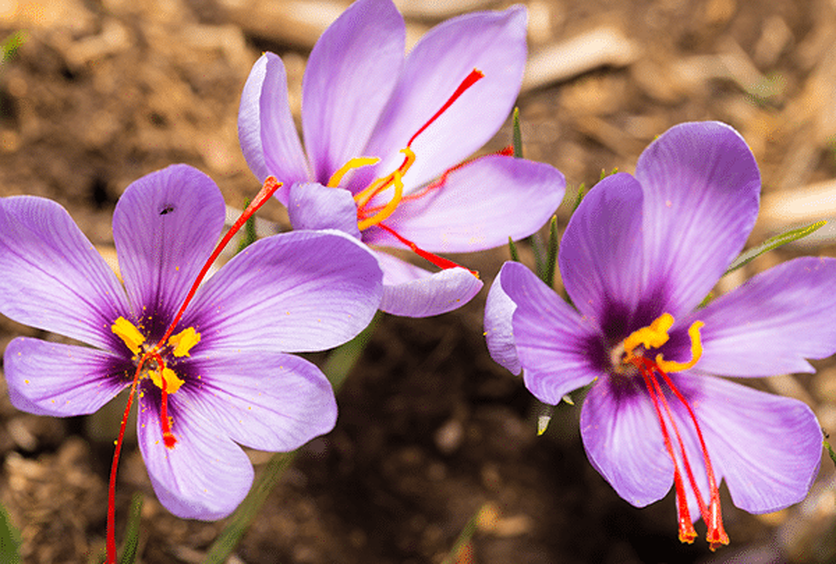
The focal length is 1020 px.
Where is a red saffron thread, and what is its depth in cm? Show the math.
Position in the image: (680, 492)
Edges: (643, 357), (715, 549)
Size in the image = √((715 − 643)² + (549 − 357)²) = 205 px
Actual size ≈ 2.5 cm
Depth = focal length × actual size / size in the image = 1020 × 2.5 / 205 = 12.4 cm
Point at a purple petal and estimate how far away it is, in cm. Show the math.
Position in the image: (481, 206)
Edges: (367, 240), (564, 181)
Size in the image = √((564 − 367)² + (240 − 181)²) = 206 px
Actual size ≈ 2.8 cm
Depth = focal length × actual size / size in the image = 1020 × 2.8 / 206 = 13.9 cm
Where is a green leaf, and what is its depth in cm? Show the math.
Position in the image: (773, 244)
Edges: (723, 275), (826, 222)
Size in the image = √((826 − 723)² + (275 − 222)²) = 116 px
Actual size ≈ 1.5 cm
Depth = focal length × actual size / size in the image = 1020 × 1.5 / 116 = 13.2 cm
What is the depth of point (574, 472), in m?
0.189
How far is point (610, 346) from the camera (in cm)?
13.9
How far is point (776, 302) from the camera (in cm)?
13.6
